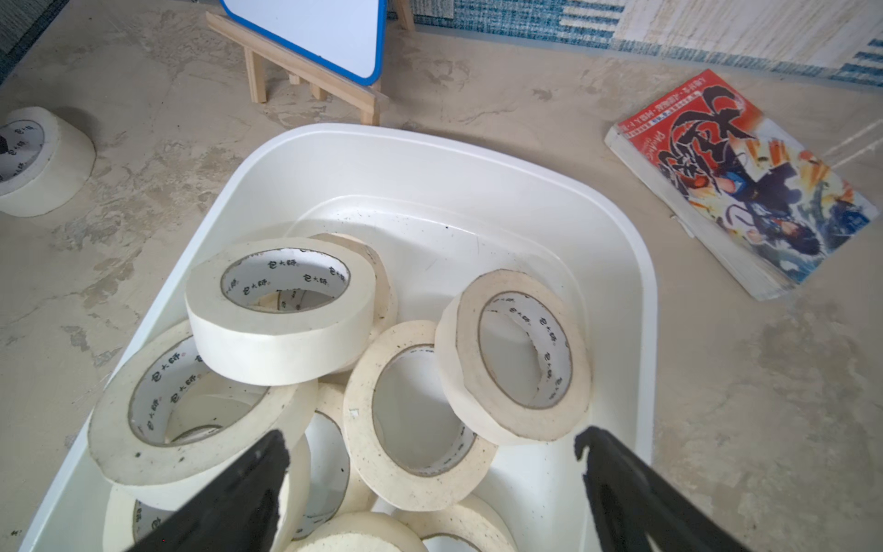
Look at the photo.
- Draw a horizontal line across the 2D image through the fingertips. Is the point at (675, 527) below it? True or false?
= True.
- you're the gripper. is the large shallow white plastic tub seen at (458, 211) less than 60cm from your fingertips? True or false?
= True.
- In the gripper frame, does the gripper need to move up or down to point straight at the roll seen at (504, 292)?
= down
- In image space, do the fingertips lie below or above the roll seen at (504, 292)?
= Below.
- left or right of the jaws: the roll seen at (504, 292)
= right
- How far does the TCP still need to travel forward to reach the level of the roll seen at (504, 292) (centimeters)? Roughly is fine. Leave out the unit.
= 15
